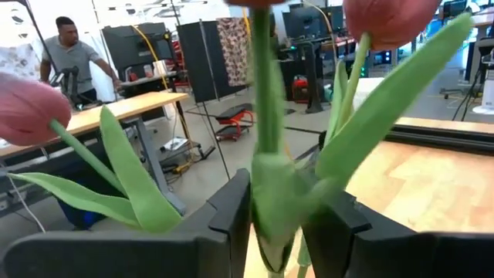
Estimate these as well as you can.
1. Poking the broad green leaf at (158, 216) so it drifts away from the long leaf at (366, 128): right or left side, as the camera sees it?
Right
2. Sweeping the long leaf at (366, 128) farther from the broad green leaf at (158, 216): fingers go on which side of the long leaf at (366, 128), right or left, in the camera view?
Left
